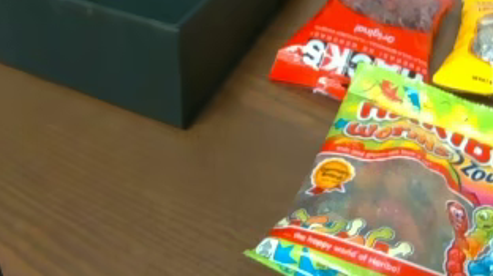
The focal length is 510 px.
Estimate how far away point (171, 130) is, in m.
0.338
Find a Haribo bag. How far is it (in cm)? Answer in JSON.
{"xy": [424, 208], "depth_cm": 27.5}
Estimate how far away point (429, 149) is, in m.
0.305
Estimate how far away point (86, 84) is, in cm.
35.0
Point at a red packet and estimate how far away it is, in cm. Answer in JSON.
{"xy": [364, 40], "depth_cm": 38.0}
